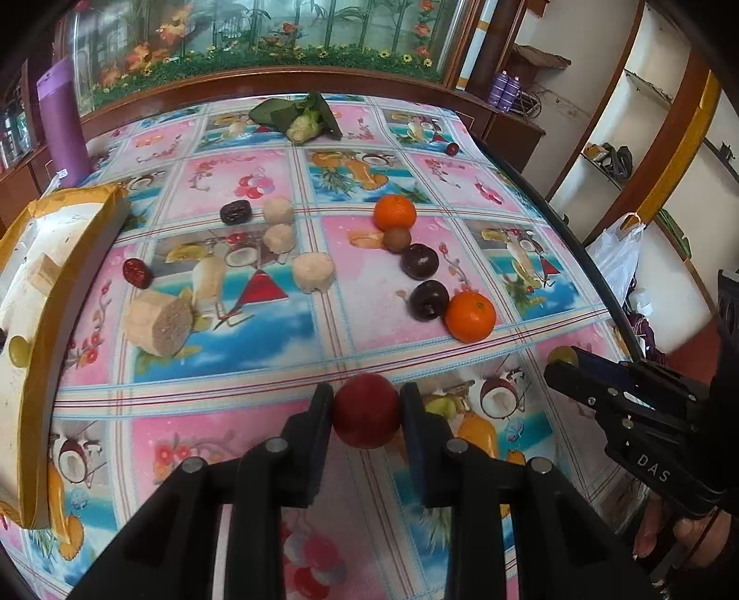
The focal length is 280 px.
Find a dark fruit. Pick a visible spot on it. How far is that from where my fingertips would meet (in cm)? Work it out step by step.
Where the fingertips would meet: pixel (364, 392), depth ≈ 13.1 cm
Dark fruit: pixel (419, 261), depth ≈ 19.9 cm
Ahead = object depth − fingertip depth = 19.9 − 13.1 = 6.8 cm
Right of the fingertips ≈ 4.0 cm
Down from the fingertips ≈ -7.6 cm
Straight-line distance = √(ahead² + right² + down²) = √(6.8² + 4.0² + (-7.6)²) = 11.0 cm
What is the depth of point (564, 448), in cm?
15.4
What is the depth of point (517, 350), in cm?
19.5
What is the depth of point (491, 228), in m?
0.277
